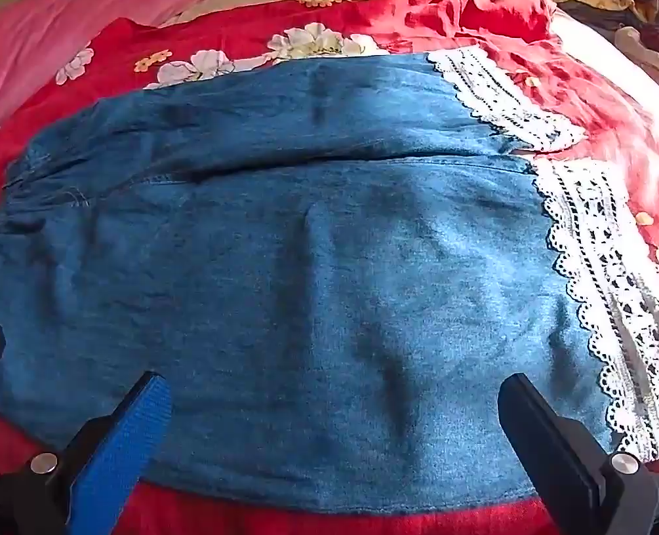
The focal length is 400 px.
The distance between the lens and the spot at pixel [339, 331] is 18.9 centimetres.
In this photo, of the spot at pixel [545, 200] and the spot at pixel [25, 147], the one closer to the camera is the spot at pixel [545, 200].
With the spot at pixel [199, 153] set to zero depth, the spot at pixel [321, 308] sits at -6.6 centimetres.
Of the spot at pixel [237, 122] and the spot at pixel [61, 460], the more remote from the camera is the spot at pixel [237, 122].
